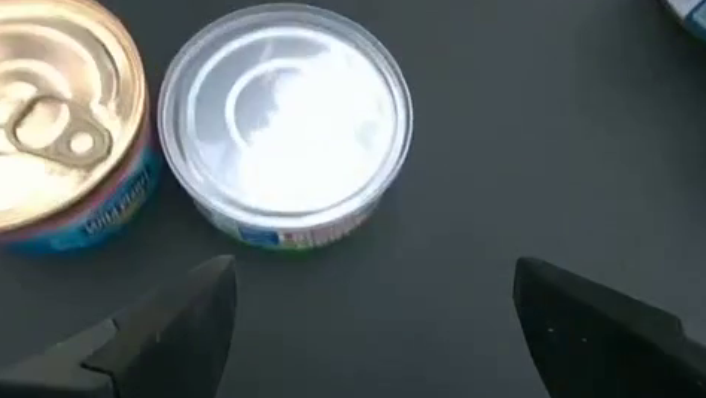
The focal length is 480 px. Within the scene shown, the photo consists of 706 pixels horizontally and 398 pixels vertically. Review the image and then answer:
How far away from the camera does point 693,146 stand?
0.213 metres

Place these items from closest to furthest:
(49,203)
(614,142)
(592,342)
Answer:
1. (592,342)
2. (49,203)
3. (614,142)

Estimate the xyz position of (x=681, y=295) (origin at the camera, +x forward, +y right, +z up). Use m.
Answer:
(0.188, 0.125, -0.037)

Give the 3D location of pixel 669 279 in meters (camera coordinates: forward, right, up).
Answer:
(0.190, 0.121, -0.031)

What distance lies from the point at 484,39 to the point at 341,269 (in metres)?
0.124

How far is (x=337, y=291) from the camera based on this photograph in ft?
0.569

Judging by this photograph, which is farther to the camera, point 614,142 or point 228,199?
point 614,142

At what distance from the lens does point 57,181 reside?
0.133 metres

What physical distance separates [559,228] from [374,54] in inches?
3.88

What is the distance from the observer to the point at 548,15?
0.230 metres

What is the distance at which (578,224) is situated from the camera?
0.635 feet

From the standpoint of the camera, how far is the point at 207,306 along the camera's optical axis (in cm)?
8.9

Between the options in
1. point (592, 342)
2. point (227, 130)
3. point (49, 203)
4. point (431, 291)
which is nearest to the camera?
point (592, 342)

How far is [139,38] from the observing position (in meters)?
0.200

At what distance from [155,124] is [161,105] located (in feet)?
0.114

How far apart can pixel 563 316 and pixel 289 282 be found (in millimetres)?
104

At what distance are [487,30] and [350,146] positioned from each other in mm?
109

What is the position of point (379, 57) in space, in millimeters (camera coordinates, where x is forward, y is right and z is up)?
(167, 9, 49)

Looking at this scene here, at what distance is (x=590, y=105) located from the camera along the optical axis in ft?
0.704

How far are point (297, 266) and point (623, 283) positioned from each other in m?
0.123

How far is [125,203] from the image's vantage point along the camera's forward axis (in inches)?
6.13

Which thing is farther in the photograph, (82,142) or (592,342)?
(82,142)

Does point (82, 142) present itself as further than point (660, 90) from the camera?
No
